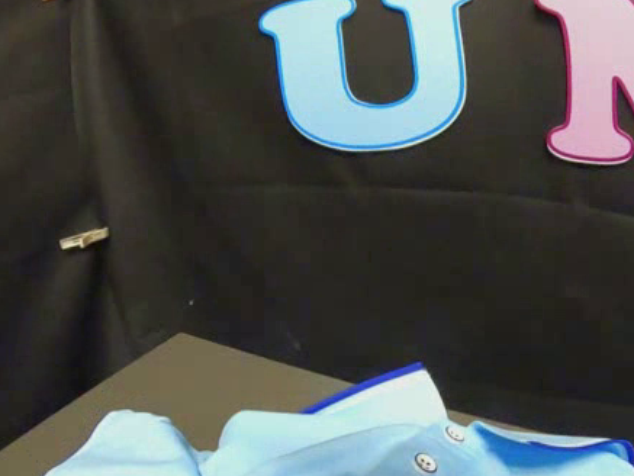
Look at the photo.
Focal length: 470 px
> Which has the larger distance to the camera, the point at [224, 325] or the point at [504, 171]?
the point at [224, 325]
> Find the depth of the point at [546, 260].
0.638 metres
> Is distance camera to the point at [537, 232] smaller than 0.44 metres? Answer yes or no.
no
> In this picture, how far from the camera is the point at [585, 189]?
0.582 metres
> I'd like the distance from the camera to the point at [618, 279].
0.585 metres
